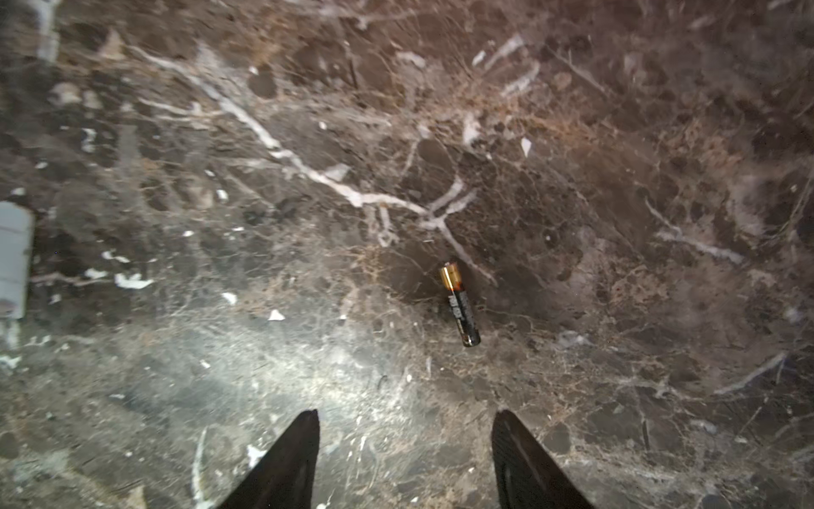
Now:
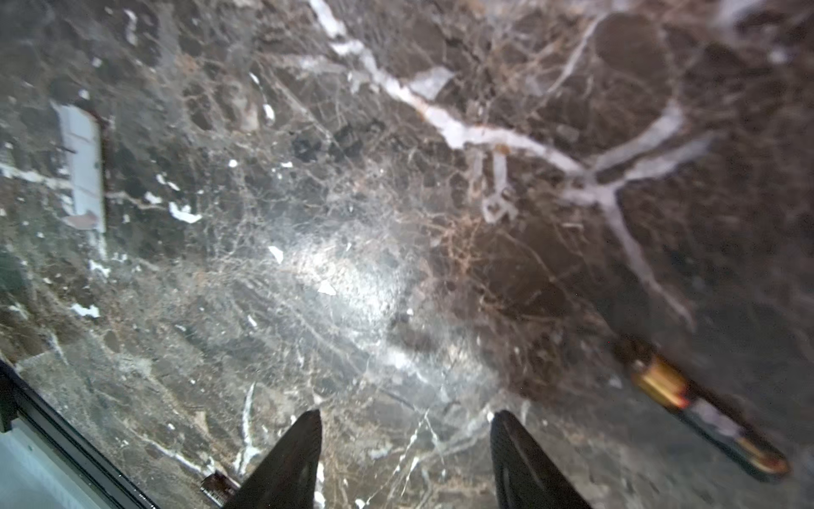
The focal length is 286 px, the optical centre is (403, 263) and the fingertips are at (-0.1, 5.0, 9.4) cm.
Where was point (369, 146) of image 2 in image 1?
[301, 210]
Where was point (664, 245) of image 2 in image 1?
[472, 243]
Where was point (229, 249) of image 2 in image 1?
[181, 303]
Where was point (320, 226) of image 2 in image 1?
[268, 269]
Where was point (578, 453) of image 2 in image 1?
[465, 383]
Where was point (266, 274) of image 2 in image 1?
[220, 317]
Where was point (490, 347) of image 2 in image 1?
[399, 326]
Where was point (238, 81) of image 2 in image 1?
[195, 175]
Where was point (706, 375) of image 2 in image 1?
[509, 308]
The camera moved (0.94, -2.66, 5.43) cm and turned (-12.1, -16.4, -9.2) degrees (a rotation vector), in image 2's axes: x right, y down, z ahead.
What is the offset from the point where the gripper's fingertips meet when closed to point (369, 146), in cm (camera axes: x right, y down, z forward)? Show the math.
Match in image 1: (301, 210)
Lens distortion: small
With the camera's turn undone = (301, 210) rotated by (12.1, 16.4, 9.2) degrees = (398, 139)
Disparity in x = 398 - 369 = 29 px
Pixels from centre = 398 - 403 = -5 px
Depth = (focal length * move right - pixels from centre * move ahead) / disparity = (286 * 0.94 - (-5) * 5.43) / 29 = (268.84 - (-27.15)) / 29 = 295.99 / 29 = 10.2 cm
Right of the camera ~ -1.2 cm
Down from the camera ~ -3.9 cm
Offset = (right, down, depth) - fingertips = (-1.2, -3.9, 10.2) - (-0.1, 5.0, 9.4) = (-1.1, -8.9, 0.8) cm
Would the fingertips close on that exact spot? no
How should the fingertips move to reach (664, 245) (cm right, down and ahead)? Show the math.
Match in image 1: (472, 243)
Lens distortion: small
With the camera's turn undone = (472, 243) rotated by (12.1, 16.4, 9.2) degrees = (581, 194)
Disparity in x = 581 - 664 = -83 px
Pixels from centre = 581 - 403 = 178 px
Depth = (focal length * move right - pixels from centre * move ahead) / disparity = (286 * 0.94 - 178 * 5.43) / (-83) = (268.84 - 966.54) / (-83) = -697.7 / (-83) = 8.4 cm
Right of the camera = (x - centre x) * depth / focal length = (664 - 403) * 8.4 / 286 = 7.7 cm
Down from the camera = (y - centre y) * depth / focal length = (245 - 263) * 8.4 / 286 = -0.5 cm
Offset = (right, down, depth) - fingertips = (7.7, -0.5, 8.4) - (-0.1, 5.0, 9.4) = (7.8, -5.5, -1.0) cm
Would the fingertips close on that exact spot? no
